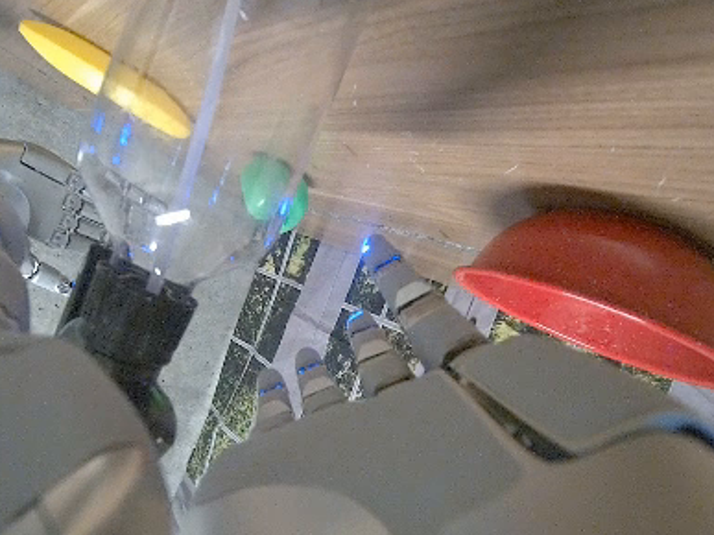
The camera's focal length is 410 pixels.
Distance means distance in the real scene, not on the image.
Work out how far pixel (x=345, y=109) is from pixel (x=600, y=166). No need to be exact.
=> Looks like 14 centimeters.
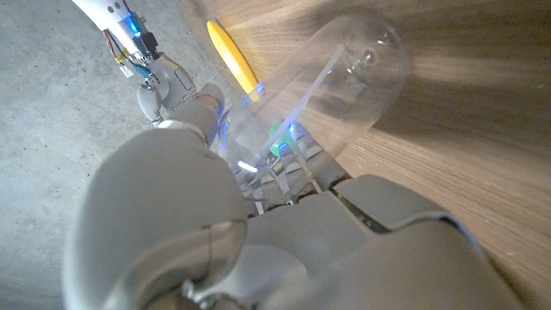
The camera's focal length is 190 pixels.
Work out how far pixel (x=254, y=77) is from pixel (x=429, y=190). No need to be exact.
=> Looks like 34 centimeters.
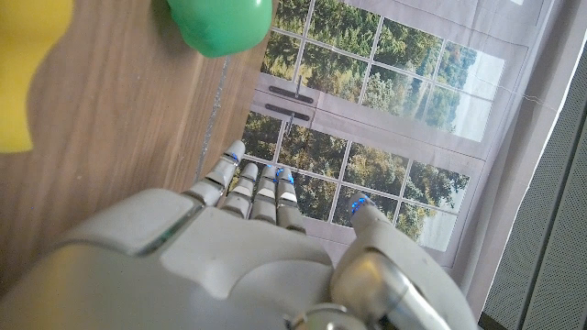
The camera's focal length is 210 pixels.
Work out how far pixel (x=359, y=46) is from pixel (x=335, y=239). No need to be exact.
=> Looks like 52 centimeters.
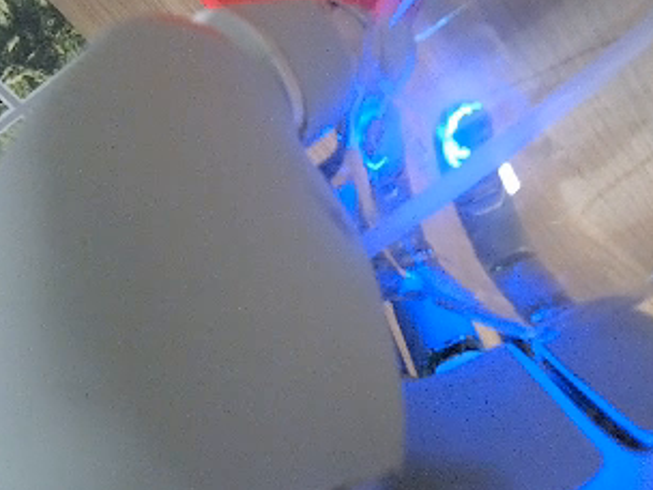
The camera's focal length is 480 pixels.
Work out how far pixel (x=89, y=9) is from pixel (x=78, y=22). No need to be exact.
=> Looks like 4 centimeters.
